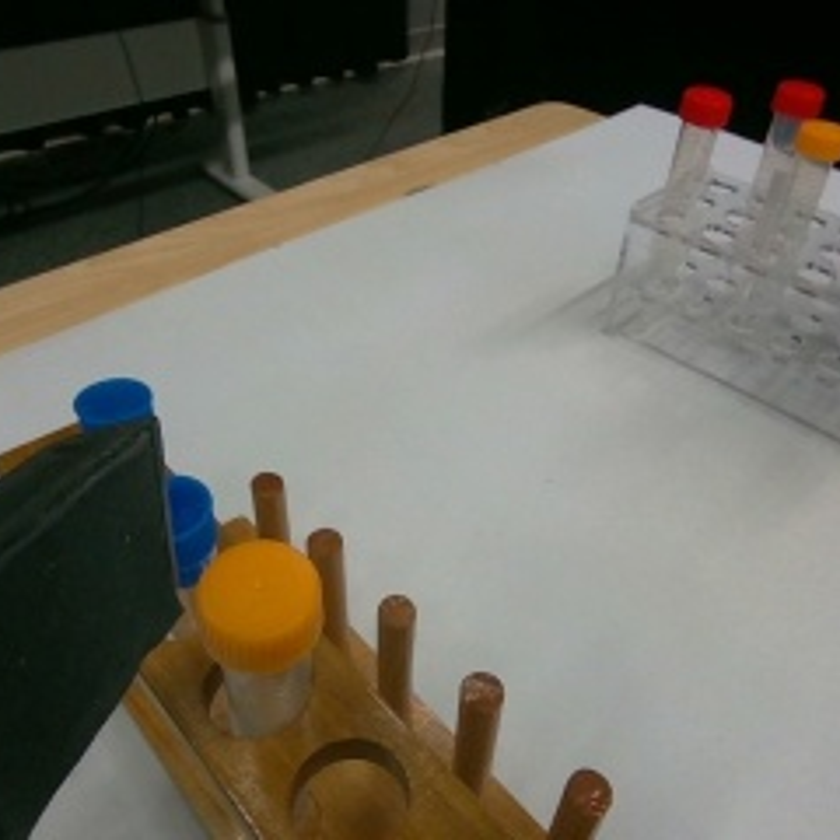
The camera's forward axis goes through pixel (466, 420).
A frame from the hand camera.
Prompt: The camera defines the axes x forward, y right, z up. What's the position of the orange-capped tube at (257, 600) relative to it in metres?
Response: 0.126, -0.035, -0.030

